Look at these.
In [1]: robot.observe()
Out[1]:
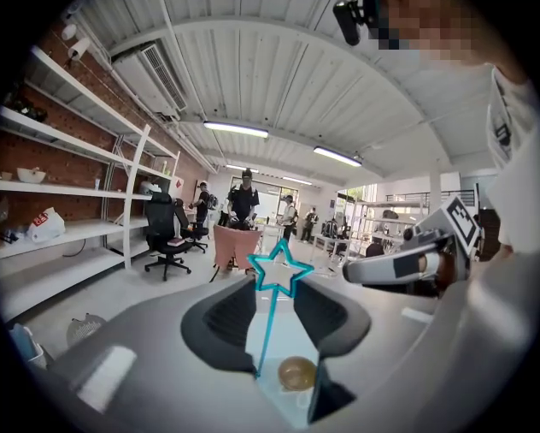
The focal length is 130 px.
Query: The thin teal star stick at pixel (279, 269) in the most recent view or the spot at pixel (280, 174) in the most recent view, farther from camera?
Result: spot at pixel (280, 174) in the most recent view
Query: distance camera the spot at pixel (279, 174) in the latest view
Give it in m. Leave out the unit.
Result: 4.55
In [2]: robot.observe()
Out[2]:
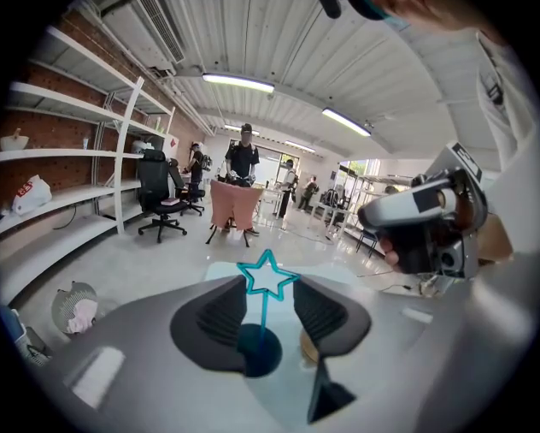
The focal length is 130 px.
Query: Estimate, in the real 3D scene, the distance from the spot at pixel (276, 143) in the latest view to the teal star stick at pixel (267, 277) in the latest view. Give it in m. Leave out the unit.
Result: 4.99
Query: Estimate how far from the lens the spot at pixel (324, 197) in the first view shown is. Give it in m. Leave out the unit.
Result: 4.92
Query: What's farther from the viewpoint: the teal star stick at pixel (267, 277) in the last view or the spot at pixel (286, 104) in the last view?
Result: spot at pixel (286, 104) in the last view
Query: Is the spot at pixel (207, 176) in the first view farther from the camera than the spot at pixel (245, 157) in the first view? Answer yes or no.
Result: Yes.
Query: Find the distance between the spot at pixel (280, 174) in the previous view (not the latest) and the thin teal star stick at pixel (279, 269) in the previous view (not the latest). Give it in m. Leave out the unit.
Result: 3.33
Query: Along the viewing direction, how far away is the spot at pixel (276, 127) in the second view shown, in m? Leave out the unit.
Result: 3.63
